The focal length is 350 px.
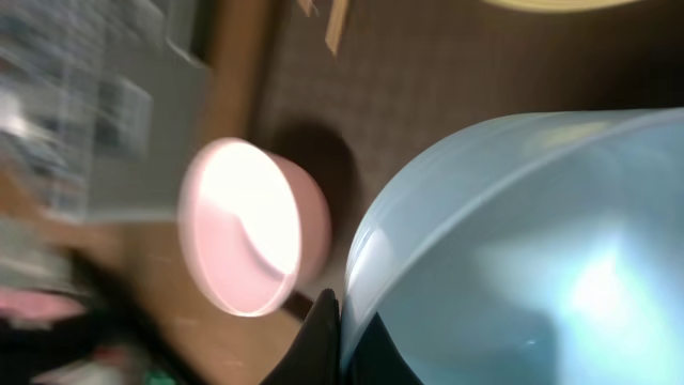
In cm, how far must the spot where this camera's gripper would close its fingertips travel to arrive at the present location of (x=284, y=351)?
21.4

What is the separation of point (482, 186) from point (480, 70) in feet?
0.445

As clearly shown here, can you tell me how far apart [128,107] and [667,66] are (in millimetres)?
352

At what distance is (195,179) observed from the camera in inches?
10.62

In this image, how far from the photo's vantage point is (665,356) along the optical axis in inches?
4.59

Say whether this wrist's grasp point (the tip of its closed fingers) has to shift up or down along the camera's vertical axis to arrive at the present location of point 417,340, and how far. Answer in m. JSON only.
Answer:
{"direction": "down", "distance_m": 0.021}

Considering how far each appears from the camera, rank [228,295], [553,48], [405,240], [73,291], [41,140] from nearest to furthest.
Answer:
[405,240] → [553,48] → [228,295] → [41,140] → [73,291]

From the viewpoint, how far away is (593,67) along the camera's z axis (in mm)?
158

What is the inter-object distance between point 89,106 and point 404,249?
0.299 m

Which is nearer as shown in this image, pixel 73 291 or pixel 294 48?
pixel 294 48

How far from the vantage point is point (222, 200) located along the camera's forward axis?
28.5cm

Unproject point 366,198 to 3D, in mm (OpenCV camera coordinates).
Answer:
(18, 5, 232)

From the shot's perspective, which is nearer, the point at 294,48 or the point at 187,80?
the point at 294,48

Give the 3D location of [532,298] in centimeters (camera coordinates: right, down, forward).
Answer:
(7.4, 4.1, 13.1)

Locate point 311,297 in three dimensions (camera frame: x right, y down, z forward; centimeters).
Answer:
(-2.1, 8.1, 26.2)

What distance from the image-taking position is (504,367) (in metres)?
0.135

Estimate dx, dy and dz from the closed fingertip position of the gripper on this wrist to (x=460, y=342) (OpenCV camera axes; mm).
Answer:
(47, 24, 39)

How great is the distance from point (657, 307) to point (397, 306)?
0.089m

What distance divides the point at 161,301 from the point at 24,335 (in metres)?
0.141

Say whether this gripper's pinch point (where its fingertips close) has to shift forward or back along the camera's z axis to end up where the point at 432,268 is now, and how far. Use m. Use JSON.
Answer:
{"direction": "forward", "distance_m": 0.029}

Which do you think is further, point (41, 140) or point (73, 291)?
point (73, 291)

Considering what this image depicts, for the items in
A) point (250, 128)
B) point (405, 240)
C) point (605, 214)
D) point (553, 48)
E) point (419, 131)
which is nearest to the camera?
point (405, 240)

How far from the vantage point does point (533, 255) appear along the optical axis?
0.125 m

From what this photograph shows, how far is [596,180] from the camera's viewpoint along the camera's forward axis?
0.364ft

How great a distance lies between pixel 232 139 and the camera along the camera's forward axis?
31.4 cm

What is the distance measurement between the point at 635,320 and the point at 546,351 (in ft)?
0.103

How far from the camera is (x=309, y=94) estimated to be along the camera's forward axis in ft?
0.850
